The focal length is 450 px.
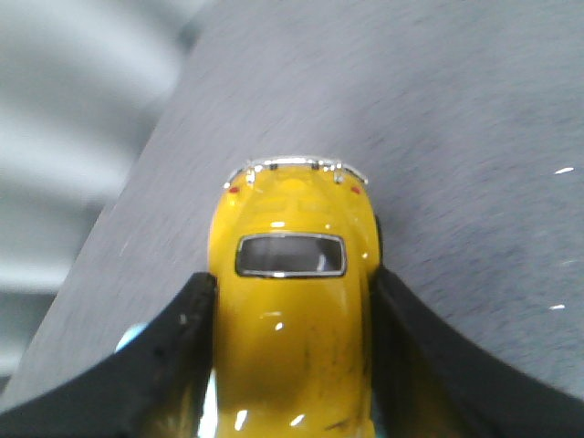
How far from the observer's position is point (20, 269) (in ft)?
1.32

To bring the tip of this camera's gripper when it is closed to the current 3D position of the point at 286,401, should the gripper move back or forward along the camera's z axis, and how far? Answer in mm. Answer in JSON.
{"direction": "back", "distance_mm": 18}

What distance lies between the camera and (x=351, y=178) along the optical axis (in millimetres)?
134

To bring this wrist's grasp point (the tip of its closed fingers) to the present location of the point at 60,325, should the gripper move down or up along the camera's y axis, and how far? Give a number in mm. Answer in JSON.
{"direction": "down", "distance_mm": 78}

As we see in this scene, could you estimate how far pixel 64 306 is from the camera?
410mm

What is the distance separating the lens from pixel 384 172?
0.33m

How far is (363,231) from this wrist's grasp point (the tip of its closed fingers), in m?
0.03

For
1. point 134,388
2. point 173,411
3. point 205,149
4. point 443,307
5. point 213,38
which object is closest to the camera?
point 134,388

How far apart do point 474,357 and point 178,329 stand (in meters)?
0.05

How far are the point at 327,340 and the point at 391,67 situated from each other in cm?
29.1

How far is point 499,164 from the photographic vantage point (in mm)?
303

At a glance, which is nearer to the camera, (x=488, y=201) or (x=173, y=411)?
(x=173, y=411)

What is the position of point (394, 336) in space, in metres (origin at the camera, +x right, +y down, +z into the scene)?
(0.022, 0.030, 0.099)

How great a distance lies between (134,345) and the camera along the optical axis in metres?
0.07

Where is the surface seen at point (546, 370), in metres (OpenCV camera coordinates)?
(0.149, 0.099, 0.266)

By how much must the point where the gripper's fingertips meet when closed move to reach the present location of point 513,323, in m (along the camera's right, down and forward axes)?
(0.136, 0.042, 0.162)

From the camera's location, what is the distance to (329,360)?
0.10 meters

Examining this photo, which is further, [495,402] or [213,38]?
[213,38]

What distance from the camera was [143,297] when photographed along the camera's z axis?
381mm

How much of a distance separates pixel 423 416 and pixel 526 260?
23.5 centimetres

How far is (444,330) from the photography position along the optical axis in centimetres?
9.0

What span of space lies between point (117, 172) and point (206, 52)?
0.460 feet

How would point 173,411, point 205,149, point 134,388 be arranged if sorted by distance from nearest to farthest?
point 134,388
point 173,411
point 205,149

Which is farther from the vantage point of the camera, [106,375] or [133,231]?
[133,231]

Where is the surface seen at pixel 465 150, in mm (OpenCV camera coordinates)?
(120, -35, 314)

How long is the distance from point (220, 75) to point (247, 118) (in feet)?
0.18

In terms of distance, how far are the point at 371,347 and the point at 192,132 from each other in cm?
32.7
